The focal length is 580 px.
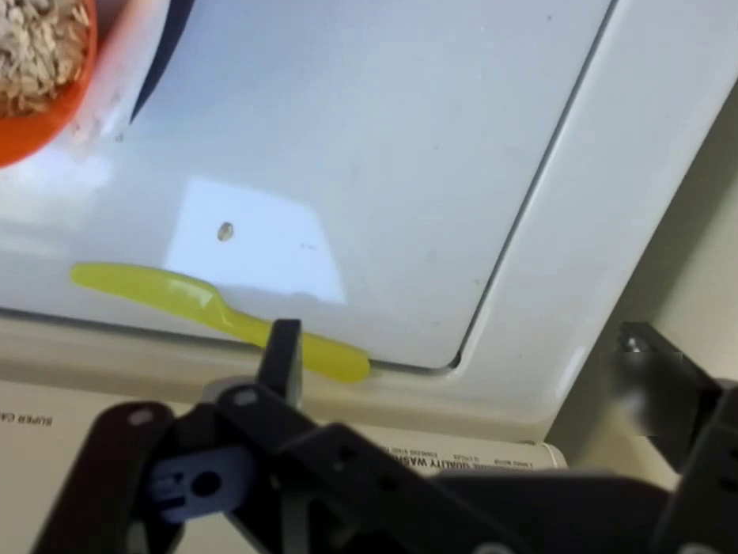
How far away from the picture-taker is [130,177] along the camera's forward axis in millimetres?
275

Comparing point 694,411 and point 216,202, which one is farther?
point 216,202

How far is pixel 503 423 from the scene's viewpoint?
1.314 ft

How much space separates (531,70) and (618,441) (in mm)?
291

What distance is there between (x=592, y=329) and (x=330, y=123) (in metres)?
0.217

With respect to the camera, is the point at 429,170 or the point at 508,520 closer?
the point at 508,520

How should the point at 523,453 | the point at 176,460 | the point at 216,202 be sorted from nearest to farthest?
the point at 176,460
the point at 216,202
the point at 523,453

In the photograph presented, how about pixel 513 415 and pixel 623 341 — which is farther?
pixel 513 415

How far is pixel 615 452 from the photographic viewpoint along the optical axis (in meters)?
0.445

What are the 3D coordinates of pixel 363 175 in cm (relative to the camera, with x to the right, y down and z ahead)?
(-0.3, -5.2, 29.9)

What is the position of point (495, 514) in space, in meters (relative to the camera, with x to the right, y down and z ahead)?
(0.018, 0.034, 0.085)

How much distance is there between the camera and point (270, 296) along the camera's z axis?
32.3 cm

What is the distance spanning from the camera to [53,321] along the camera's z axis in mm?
311

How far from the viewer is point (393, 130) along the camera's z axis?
292 mm

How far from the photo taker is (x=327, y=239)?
31.2 cm

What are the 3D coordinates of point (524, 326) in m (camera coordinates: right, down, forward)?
(0.097, 0.031, 0.368)

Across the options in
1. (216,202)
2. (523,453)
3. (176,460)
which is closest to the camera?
(176,460)

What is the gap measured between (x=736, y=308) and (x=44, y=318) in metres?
0.411

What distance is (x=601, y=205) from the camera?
1.109 feet

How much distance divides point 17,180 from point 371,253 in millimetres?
178

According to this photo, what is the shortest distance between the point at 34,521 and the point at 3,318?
0.359ft

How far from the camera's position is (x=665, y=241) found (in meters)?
0.415

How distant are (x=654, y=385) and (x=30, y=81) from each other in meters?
0.243
